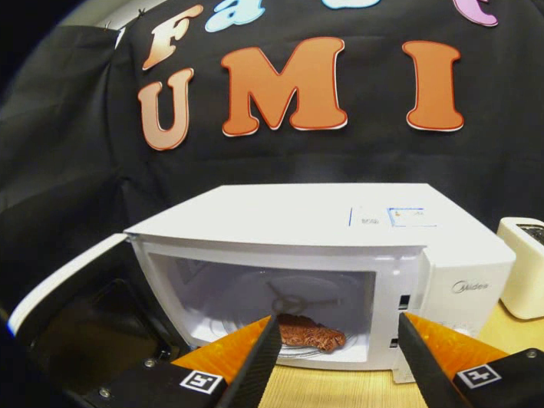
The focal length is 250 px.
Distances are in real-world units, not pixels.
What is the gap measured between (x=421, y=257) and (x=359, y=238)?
0.200 feet

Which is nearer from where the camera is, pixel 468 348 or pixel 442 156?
pixel 468 348

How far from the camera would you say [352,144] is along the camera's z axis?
59.9cm

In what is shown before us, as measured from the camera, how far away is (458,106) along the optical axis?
46.2cm

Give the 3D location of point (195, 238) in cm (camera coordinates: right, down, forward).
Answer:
(-8.5, 4.1, 25.7)

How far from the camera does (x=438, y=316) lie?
0.17 m

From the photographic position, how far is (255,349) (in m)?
0.10

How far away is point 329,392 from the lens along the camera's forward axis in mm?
241

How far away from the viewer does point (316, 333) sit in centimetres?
30.4

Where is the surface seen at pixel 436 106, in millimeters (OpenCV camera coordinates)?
(409, -300, 487)

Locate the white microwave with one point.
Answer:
[332,224]

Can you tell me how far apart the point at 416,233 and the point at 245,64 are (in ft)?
2.25

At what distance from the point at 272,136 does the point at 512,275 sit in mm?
695

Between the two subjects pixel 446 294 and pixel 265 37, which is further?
pixel 265 37

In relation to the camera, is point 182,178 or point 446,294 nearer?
point 446,294

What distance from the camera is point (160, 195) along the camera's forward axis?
95.4 cm

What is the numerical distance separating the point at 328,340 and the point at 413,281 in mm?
176

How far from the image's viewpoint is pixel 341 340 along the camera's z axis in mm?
285

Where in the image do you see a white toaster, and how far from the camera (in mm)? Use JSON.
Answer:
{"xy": [539, 266], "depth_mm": 199}
